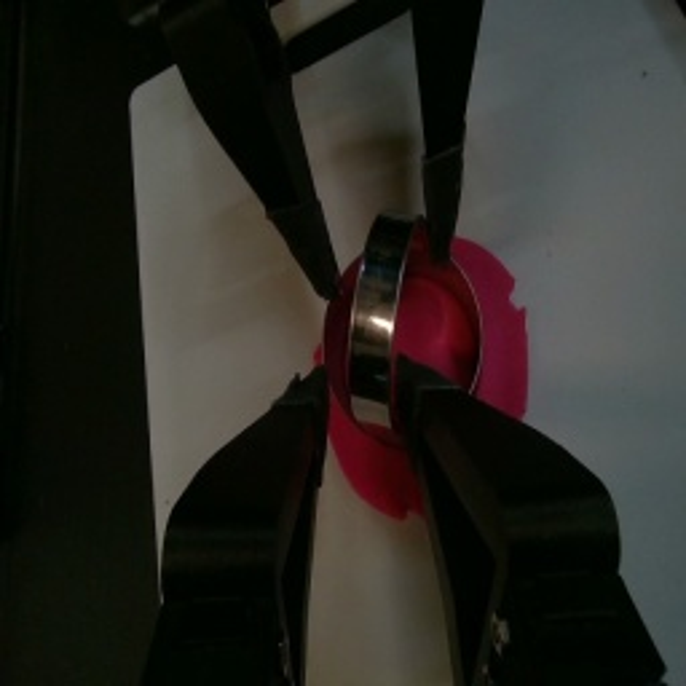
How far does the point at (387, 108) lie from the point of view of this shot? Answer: 19.1 centimetres
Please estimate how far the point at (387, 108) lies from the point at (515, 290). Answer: 8.5 centimetres
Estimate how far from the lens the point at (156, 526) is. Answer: 17.9 centimetres
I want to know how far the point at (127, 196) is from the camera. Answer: 21.6 centimetres
